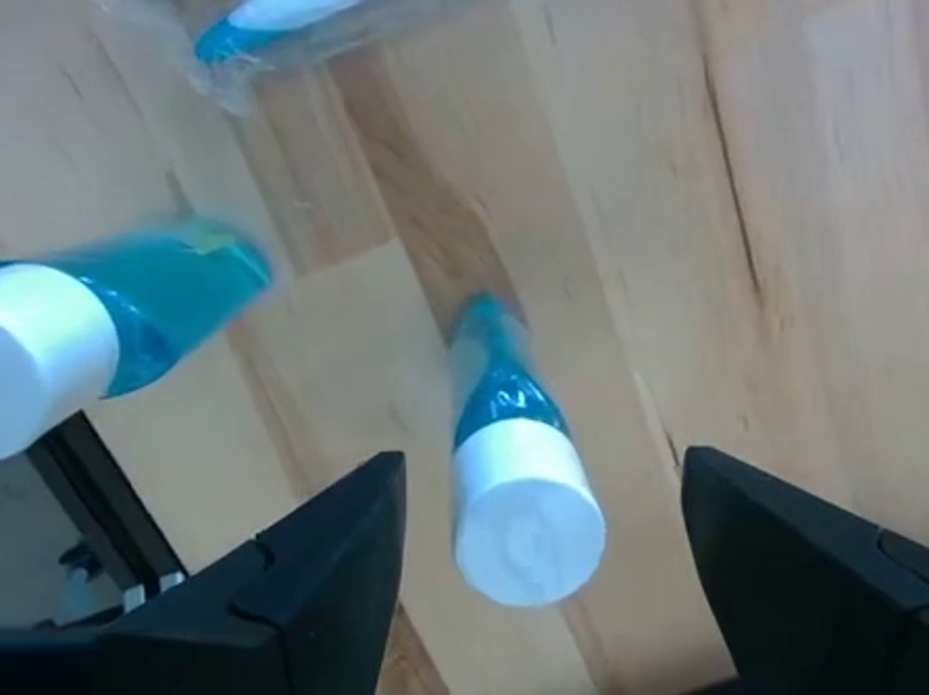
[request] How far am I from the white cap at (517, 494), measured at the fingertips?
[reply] 2 cm in a straight line.
